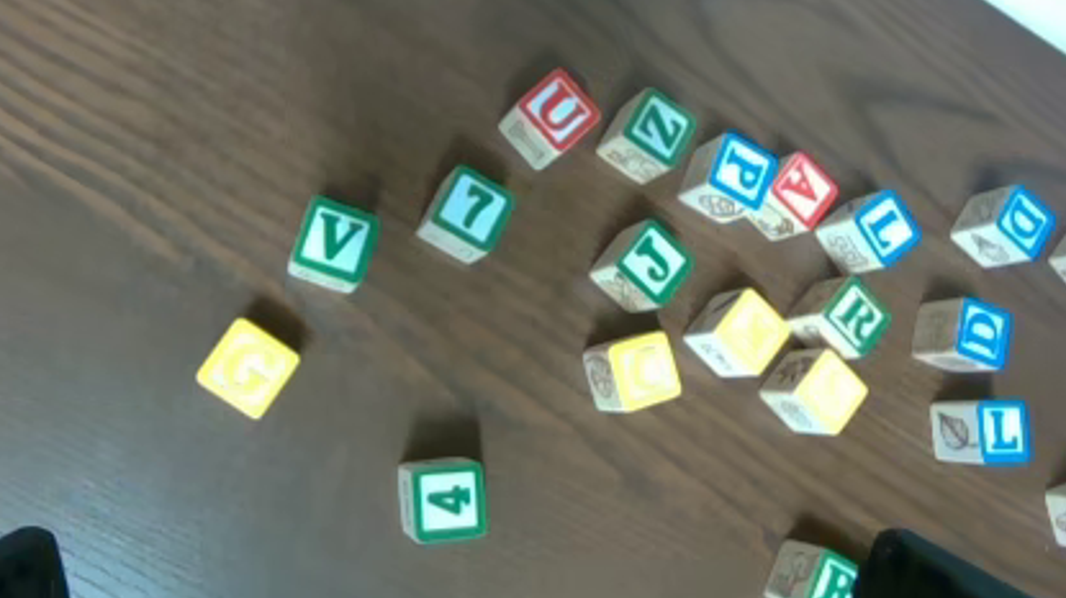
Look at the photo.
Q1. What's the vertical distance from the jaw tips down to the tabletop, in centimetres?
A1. approx. 27.7 cm

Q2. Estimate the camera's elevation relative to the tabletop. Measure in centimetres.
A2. approx. 37.4 cm

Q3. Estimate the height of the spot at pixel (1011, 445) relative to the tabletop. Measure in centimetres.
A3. approx. 3.1 cm

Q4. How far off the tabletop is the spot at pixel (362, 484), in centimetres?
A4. approx. 0.0 cm

